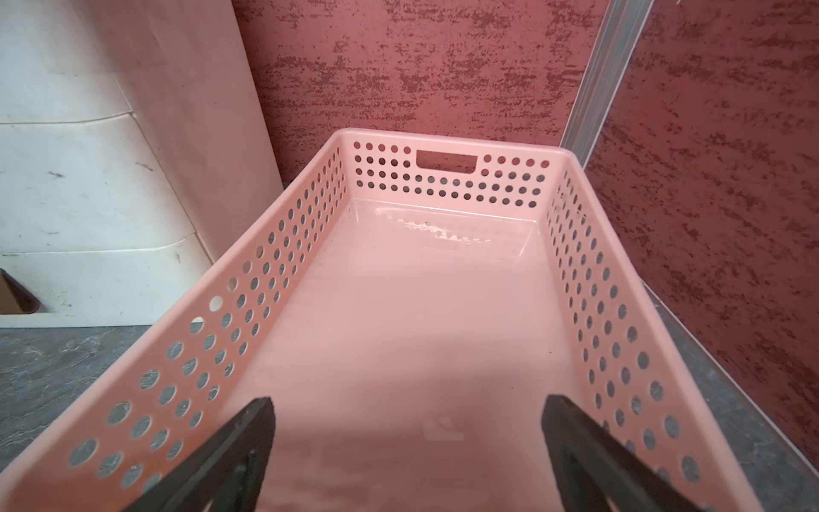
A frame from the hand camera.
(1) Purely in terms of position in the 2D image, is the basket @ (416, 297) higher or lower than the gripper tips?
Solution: higher
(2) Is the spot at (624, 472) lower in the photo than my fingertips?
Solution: yes
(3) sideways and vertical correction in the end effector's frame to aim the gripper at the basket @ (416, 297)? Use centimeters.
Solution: right by 0.9 centimeters, down by 6.4 centimeters
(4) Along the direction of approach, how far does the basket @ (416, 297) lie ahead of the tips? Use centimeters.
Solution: 15.7 centimeters
